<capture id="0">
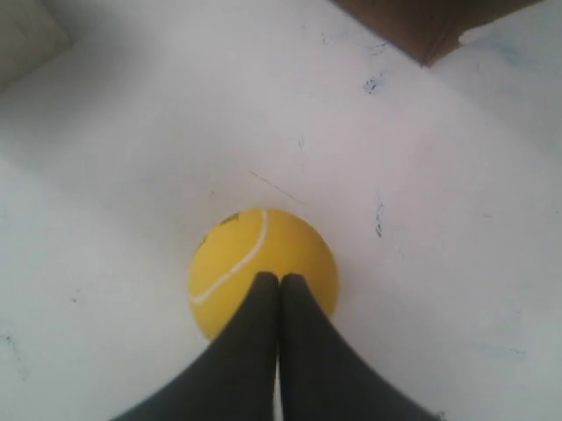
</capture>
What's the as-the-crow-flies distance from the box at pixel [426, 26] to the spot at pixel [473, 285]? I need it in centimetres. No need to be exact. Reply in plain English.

I'd say 13 centimetres.

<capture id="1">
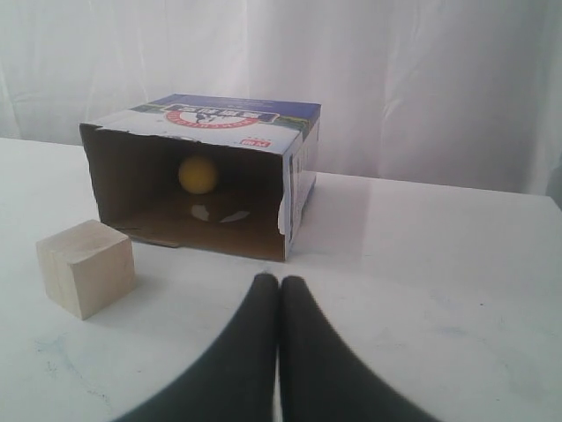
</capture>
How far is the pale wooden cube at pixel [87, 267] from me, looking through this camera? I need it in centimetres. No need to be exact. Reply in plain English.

About 40 centimetres.

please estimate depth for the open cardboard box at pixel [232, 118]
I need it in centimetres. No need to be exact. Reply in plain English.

The camera is 55 centimetres from the open cardboard box at pixel [232, 118].

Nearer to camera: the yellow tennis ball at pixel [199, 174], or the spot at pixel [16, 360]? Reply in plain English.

Should be the spot at pixel [16, 360].

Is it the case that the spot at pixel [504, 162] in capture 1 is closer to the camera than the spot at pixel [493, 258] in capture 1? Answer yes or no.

no

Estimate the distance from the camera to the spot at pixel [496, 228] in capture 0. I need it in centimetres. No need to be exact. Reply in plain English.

I'd say 22 centimetres.

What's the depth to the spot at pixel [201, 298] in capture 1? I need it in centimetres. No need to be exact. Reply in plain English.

Its depth is about 44 centimetres.

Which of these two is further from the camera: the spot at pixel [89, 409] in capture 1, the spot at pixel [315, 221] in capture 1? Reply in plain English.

It's the spot at pixel [315, 221] in capture 1.

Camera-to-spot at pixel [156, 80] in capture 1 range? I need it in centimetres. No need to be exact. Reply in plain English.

Roughly 85 centimetres from the viewpoint.

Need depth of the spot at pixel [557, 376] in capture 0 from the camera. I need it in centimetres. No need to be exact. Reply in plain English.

Looks like 23 centimetres.

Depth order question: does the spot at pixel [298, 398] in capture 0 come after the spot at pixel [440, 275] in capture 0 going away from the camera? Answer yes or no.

no

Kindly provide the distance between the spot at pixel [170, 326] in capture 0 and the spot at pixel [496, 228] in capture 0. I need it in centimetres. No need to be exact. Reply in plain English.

Looks like 17 centimetres.

